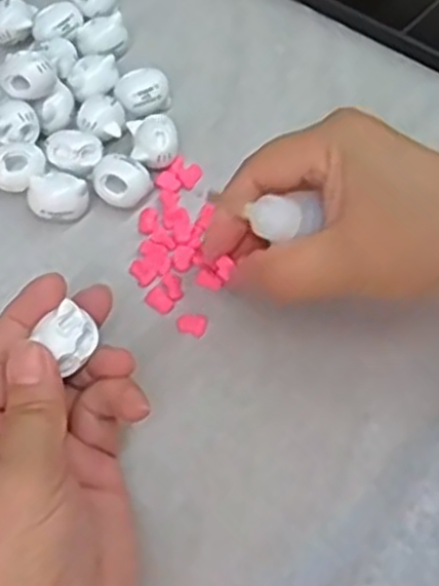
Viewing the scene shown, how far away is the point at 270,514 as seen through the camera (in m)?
0.298

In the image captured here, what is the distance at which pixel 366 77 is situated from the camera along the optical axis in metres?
0.393

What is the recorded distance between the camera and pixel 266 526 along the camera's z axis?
296 mm

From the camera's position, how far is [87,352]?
276 millimetres

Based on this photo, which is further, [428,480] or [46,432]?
[428,480]

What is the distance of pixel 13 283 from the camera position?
1.074ft

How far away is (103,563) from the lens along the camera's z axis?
248 mm

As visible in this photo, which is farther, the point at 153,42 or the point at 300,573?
the point at 153,42

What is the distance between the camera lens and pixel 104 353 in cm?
28.0

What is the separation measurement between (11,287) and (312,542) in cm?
15.7

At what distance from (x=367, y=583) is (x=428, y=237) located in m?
0.129

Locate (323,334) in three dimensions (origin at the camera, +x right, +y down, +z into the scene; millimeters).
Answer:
(43, 17, 325)

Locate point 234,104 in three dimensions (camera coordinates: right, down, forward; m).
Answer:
(0.007, -0.093, 0.379)

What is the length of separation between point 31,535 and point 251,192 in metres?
0.149

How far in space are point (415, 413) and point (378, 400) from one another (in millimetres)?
16

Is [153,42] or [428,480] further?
[153,42]

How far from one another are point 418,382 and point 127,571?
0.463 ft

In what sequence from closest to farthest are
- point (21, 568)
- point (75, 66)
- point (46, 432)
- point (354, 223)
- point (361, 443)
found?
point (21, 568), point (46, 432), point (354, 223), point (361, 443), point (75, 66)

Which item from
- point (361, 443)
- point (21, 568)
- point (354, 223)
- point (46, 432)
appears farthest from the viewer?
point (361, 443)

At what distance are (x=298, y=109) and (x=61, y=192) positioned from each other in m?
0.129

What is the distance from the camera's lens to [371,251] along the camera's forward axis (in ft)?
0.914

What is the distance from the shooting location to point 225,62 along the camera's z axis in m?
0.388

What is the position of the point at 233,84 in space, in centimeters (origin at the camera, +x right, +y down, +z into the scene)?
(0.7, -10.4, 38.4)
